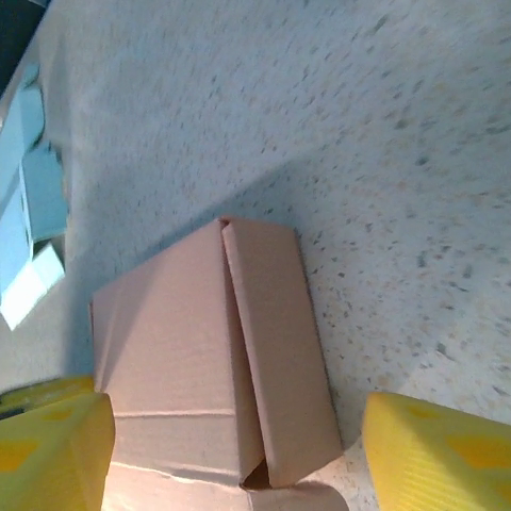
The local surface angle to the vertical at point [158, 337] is 84 deg.
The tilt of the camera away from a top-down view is 46 deg.
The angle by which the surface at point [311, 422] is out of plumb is 3 deg.
